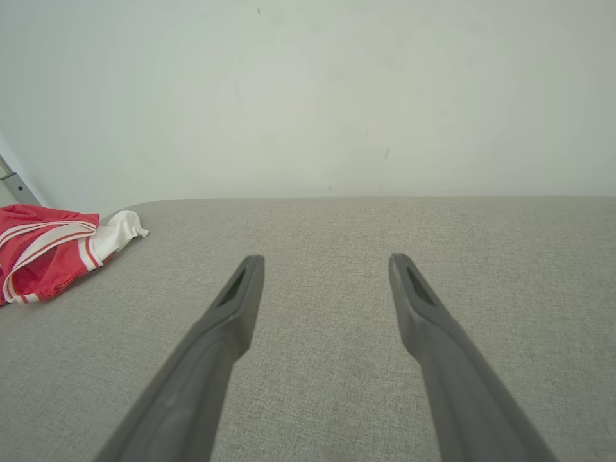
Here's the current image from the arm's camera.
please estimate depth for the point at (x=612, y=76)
I'd say 361 millimeters.
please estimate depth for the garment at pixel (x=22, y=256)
I'd say 374 millimeters.
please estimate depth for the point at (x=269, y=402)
I'd say 208 millimeters.
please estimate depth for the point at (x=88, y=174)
I'd say 859 millimeters.
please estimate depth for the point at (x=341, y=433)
I'd say 183 millimeters.
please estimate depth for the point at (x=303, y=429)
I'd say 190 millimeters.
